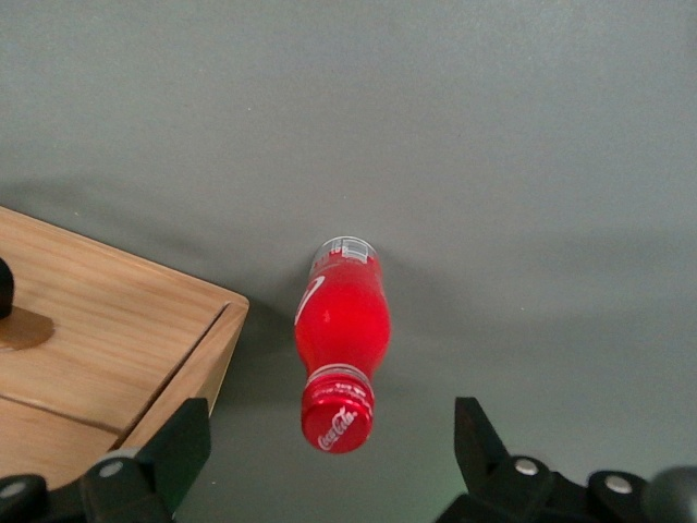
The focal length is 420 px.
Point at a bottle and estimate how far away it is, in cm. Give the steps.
Location: (342, 318)
Endpoints: (296, 344), (387, 344)
Size in pixels = 387 - 296 = 91 px
Actual size: about 4.6 cm
Distance = focal length * actual size / size in pixels = 420 * 4.6 / 91 = 21.2 cm
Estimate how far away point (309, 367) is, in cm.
18.8
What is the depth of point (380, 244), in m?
0.324
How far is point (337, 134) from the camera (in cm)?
29.7
